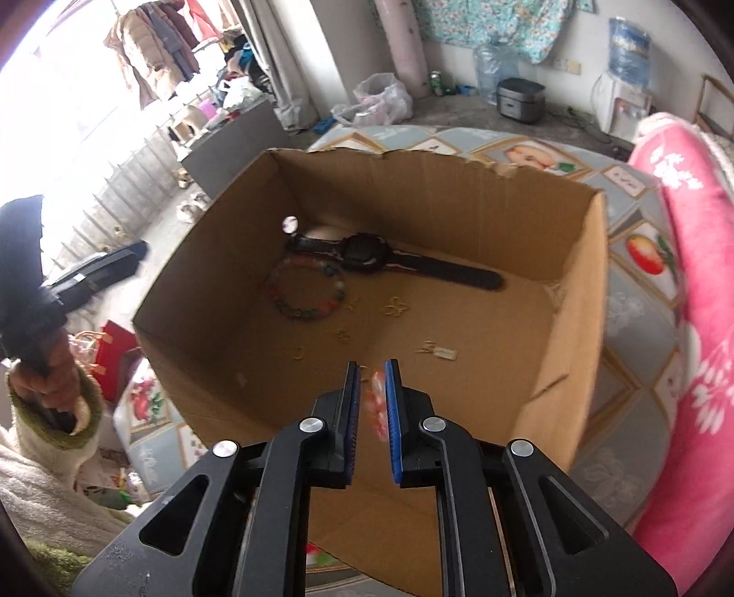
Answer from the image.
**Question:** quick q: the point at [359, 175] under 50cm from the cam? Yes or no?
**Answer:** yes

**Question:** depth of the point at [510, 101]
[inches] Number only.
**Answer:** 40

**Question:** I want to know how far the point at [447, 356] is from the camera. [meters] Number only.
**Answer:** 0.21

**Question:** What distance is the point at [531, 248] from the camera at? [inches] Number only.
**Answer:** 8

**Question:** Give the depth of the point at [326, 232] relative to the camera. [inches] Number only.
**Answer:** 12

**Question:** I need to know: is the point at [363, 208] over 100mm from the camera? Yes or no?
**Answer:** yes

